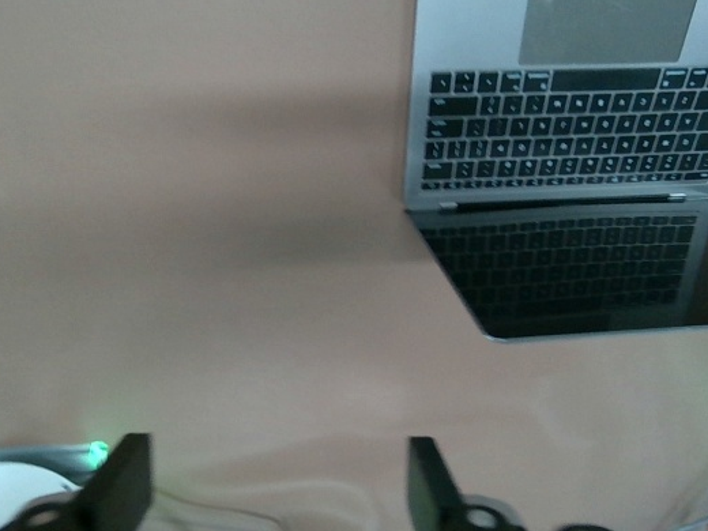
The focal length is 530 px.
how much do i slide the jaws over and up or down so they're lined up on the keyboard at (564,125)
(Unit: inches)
right 8.8 inches, up 5.7 inches
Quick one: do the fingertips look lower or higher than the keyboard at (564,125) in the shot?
lower
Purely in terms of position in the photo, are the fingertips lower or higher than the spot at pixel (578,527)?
higher
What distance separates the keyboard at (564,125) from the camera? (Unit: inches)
17.5 inches
